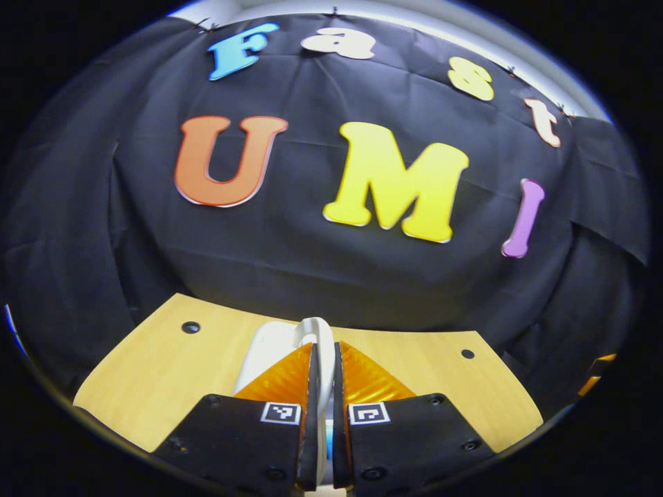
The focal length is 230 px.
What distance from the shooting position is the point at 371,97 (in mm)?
422

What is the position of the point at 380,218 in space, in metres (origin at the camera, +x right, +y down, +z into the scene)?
(0.115, -0.081, 0.506)

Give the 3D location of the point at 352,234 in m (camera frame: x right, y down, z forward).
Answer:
(0.050, -0.038, 0.514)

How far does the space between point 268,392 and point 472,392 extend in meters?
0.600

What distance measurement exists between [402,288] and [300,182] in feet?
1.337

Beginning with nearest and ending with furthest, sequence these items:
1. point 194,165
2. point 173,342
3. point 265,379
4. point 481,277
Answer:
point 265,379, point 173,342, point 194,165, point 481,277

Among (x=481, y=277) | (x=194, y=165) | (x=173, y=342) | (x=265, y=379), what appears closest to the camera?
(x=265, y=379)

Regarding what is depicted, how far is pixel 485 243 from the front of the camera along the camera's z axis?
53.5cm

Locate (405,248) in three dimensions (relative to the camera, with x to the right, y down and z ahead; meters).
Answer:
(0.185, -0.001, 0.529)

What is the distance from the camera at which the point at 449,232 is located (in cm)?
52.1

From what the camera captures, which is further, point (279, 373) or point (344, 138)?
point (344, 138)

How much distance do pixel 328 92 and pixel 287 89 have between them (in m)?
0.108

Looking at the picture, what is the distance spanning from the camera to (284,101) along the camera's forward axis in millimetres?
426

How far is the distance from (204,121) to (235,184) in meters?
0.246

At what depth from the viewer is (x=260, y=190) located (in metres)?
0.482

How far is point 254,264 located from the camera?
0.532 meters

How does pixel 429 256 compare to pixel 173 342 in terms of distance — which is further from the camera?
pixel 429 256

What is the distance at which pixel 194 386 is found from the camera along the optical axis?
27.7 cm

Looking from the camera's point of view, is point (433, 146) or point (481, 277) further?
point (481, 277)

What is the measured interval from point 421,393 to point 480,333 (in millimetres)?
471

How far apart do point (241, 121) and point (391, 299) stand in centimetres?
66.9

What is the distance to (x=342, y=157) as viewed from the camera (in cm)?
46.5

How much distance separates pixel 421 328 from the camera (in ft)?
2.057
